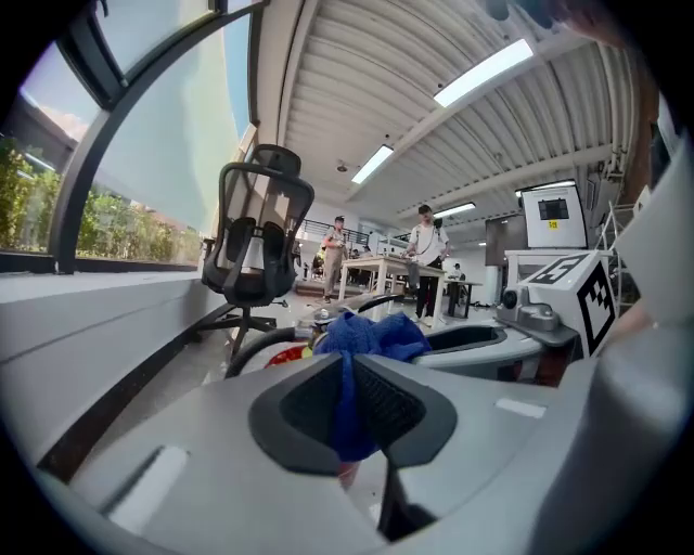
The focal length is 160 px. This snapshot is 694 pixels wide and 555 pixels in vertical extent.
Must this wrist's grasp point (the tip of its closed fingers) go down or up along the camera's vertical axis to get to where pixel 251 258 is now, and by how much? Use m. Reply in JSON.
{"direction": "up", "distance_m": 0.128}

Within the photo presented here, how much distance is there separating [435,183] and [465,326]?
13.533 feet

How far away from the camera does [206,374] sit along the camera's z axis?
52.4cm

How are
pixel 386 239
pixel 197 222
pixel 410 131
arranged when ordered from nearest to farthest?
1. pixel 197 222
2. pixel 410 131
3. pixel 386 239

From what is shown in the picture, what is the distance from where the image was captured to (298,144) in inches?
100.62

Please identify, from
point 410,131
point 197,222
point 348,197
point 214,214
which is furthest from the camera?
point 348,197

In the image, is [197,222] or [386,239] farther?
[386,239]

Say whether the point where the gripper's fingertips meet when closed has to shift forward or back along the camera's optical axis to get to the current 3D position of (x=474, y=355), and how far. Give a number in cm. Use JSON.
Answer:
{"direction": "back", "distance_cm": 2.6}

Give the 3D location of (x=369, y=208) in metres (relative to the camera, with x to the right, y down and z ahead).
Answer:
(0.765, -2.017, 4.823)

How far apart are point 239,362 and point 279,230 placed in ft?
2.817

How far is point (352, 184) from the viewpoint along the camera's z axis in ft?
12.374

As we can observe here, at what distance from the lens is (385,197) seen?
13.634 ft

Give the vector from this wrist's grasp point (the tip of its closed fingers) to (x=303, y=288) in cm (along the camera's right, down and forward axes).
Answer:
(-99.3, 30.4, 372.1)

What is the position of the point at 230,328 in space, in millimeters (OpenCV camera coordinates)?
(-867, 421, 1068)

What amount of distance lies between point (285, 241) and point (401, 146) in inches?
101.50

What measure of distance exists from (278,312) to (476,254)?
19.799 feet

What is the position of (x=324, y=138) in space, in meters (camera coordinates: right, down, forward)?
(-0.342, -2.381, 2.376)

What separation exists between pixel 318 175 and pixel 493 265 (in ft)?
12.519

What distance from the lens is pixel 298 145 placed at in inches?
101.96

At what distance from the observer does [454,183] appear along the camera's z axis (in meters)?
2.938

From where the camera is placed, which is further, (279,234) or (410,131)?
(410,131)

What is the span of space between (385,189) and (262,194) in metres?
3.729

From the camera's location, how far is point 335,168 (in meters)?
3.223

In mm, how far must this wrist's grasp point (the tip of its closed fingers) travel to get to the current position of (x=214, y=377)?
806

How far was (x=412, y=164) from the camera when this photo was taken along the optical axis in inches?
107.03

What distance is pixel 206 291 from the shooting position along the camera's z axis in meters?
0.952

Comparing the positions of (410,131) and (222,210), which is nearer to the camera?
(222,210)
